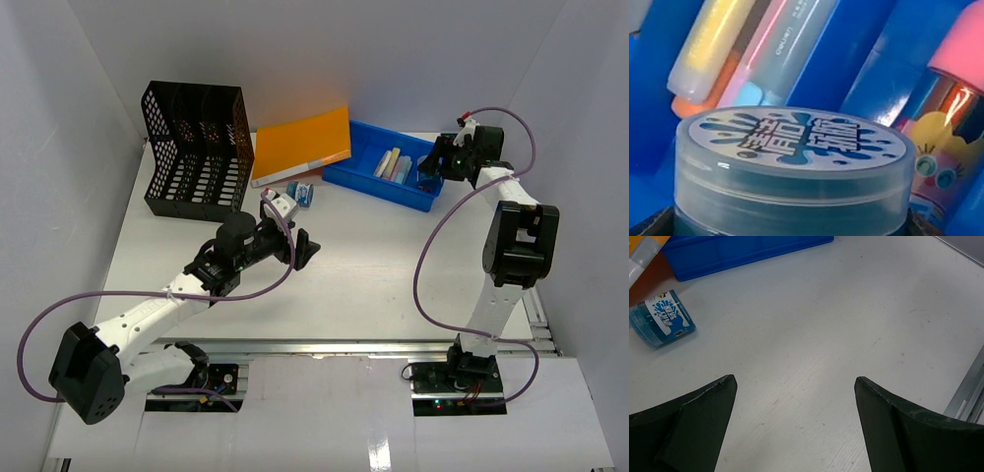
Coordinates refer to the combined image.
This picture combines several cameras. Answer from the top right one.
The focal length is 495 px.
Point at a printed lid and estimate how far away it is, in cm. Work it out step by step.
Position in the image: (798, 142)
Endpoints: (676, 169), (909, 184)
Size in pixels = √((909 - 676)² + (184 - 169)²) = 233 px
Real size ≈ 5.7 cm
Depth = focal length · real size / size in pixels = 495 · 5.7 / 233 = 12.1 cm
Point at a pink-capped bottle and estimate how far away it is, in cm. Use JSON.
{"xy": [974, 98], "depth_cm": 19.2}
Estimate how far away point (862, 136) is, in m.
0.134
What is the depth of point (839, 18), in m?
0.215
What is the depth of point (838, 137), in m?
0.132
